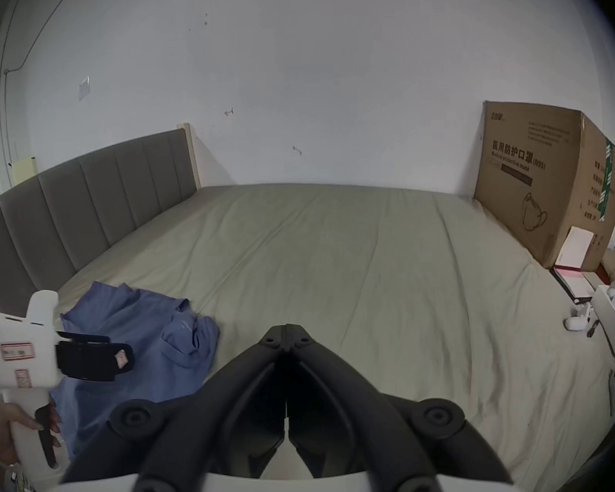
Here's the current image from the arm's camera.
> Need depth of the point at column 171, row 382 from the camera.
I'd estimate 23.7 cm.
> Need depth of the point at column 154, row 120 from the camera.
I'd estimate 93.9 cm.
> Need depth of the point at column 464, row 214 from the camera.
I'd estimate 72.2 cm.
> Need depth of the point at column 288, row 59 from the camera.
I'd estimate 73.8 cm.
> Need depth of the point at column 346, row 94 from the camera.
I'd estimate 80.0 cm.
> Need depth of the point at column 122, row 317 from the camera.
I'd estimate 31.5 cm.
